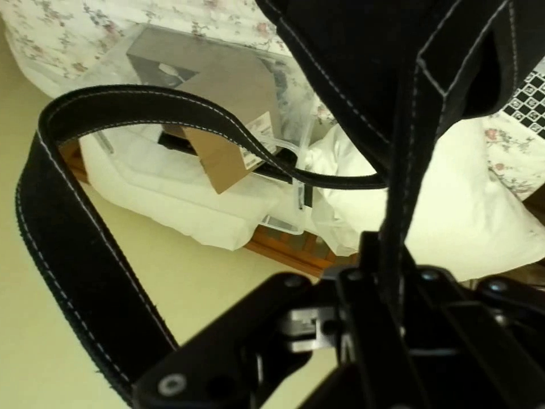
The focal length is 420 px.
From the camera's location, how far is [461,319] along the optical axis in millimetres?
95

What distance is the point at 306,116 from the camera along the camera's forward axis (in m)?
0.964

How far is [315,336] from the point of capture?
0.122 m

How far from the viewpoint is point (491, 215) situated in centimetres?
86.1

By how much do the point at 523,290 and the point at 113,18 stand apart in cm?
111.7

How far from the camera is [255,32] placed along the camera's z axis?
88.9 cm

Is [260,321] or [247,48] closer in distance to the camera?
[260,321]

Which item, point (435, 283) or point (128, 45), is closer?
point (435, 283)

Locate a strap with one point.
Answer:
(406, 171)

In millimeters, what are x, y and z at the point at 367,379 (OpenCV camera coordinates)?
(18, 33, 76)

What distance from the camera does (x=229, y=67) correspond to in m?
0.937

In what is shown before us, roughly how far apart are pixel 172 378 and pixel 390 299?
0.188ft

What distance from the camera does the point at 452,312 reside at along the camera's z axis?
0.322 feet

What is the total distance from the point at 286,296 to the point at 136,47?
99.3 cm

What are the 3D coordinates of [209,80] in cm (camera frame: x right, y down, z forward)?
(-13.6, -27.1, 92.7)

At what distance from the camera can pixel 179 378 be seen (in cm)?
8.7

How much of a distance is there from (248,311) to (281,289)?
0.044ft
